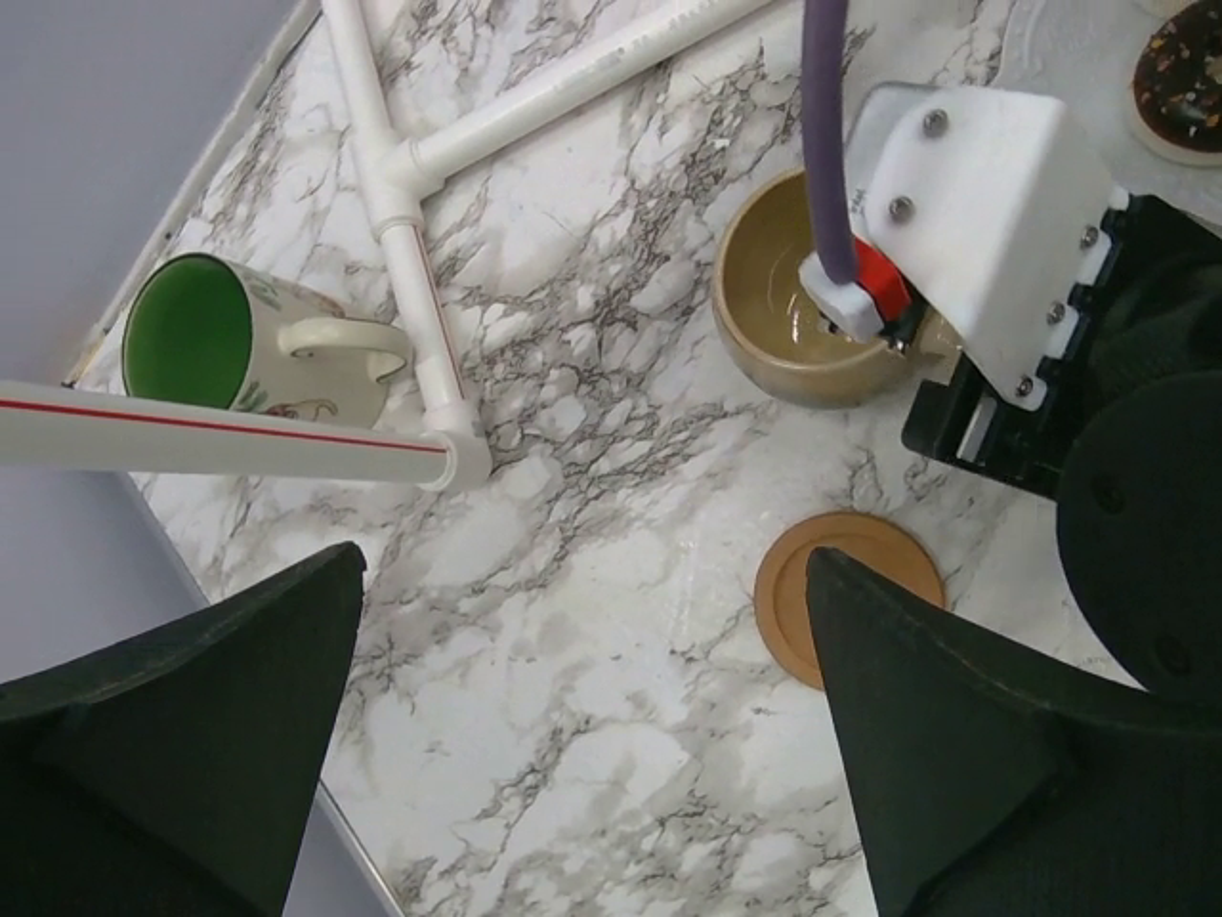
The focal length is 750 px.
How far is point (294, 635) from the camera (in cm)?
11.7
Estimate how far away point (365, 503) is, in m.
0.489
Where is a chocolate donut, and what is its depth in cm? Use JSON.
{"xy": [1177, 81], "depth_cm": 30.5}
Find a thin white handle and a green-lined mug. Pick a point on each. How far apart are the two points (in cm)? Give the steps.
Thin white handle: pixel (388, 344), depth ≈ 40.7 cm
Green-lined mug: pixel (226, 335), depth ≈ 45.0 cm
Gap across the image ≈ 11.3 cm
Depth gap = 45.0 - 40.7 = 4.3 cm
Distance = sqrt(gap across the image^2 + depth gap^2) = sqrt(11.3^2 + 4.3^2) = 12.1 cm
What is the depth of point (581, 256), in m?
0.437
